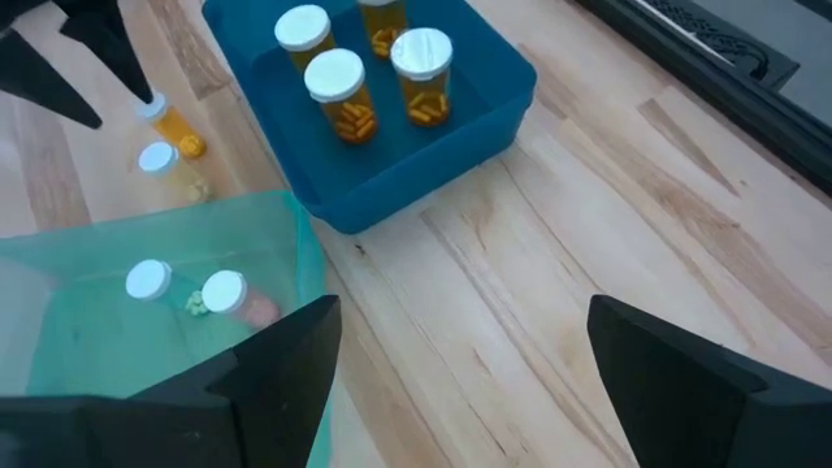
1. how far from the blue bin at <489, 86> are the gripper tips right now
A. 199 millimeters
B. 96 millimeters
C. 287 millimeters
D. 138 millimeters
C
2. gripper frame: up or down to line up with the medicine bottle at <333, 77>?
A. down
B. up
B
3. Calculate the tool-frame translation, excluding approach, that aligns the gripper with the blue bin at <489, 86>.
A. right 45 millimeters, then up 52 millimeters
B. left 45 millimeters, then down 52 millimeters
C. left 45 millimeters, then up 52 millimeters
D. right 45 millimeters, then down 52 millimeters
A
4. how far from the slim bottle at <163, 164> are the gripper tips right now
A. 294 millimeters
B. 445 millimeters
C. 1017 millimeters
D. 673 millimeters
A
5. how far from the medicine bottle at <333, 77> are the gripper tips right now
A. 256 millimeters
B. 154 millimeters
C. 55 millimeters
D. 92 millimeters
A
